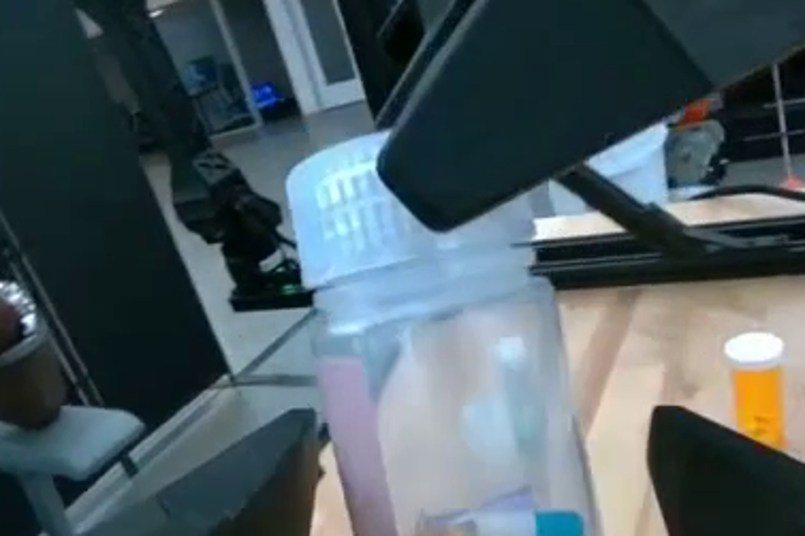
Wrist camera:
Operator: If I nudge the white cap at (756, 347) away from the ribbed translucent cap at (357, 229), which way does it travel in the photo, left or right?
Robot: right
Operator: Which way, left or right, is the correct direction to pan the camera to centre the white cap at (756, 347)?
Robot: right
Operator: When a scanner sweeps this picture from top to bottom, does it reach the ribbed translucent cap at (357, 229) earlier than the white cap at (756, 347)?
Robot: yes
